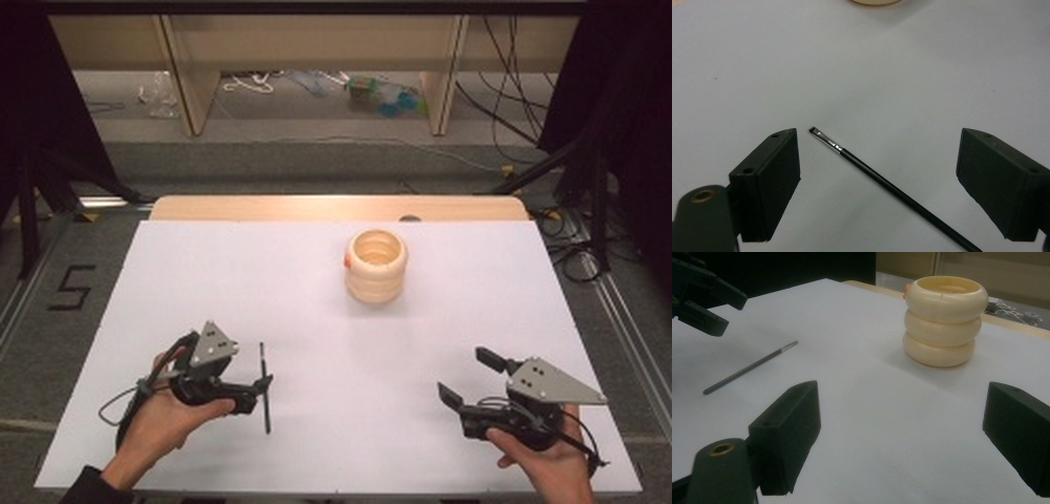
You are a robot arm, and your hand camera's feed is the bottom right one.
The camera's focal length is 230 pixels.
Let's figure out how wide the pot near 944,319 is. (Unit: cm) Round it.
10 cm
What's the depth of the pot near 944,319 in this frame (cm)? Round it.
27 cm
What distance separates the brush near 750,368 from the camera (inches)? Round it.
12 in
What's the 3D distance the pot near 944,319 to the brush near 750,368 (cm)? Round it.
27 cm
